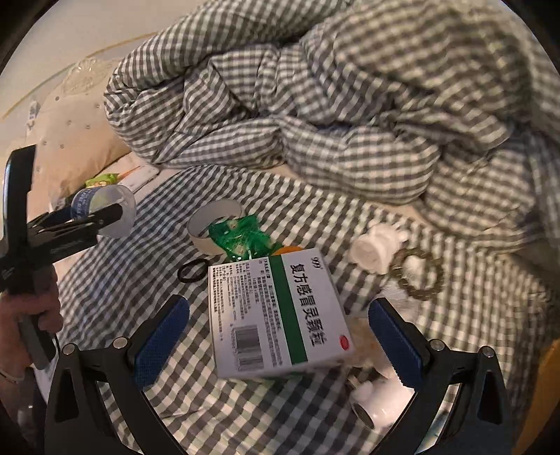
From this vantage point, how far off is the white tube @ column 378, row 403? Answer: 0.113 meters
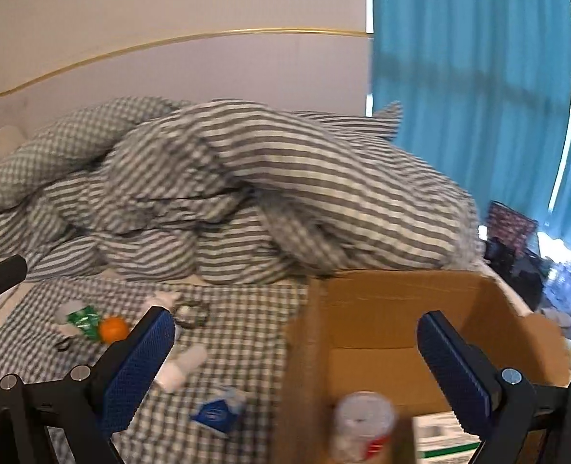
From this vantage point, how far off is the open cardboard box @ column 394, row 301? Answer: 0.379 meters
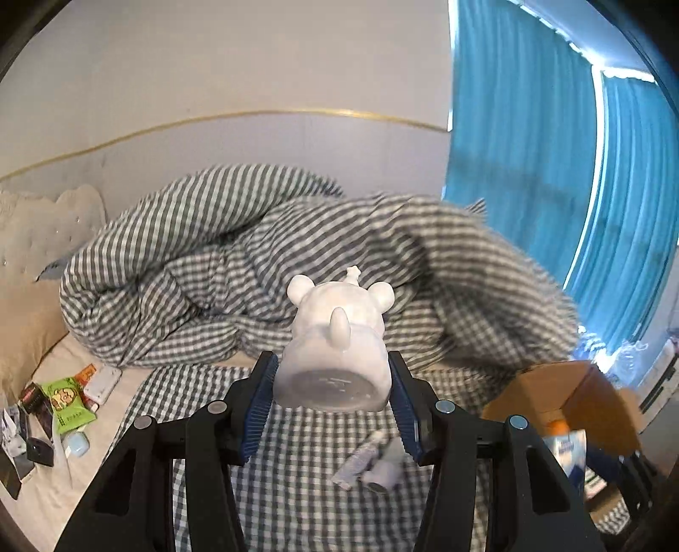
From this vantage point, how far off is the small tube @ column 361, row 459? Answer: 0.350 meters
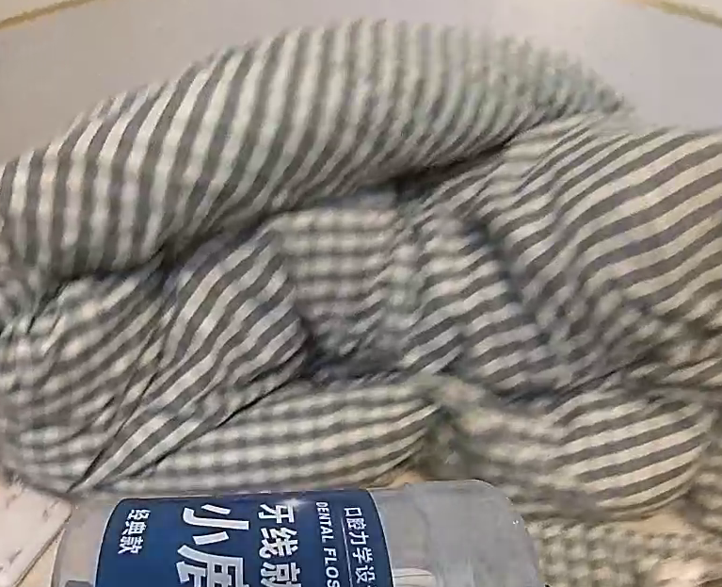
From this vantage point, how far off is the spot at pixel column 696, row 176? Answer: 0.360 meters
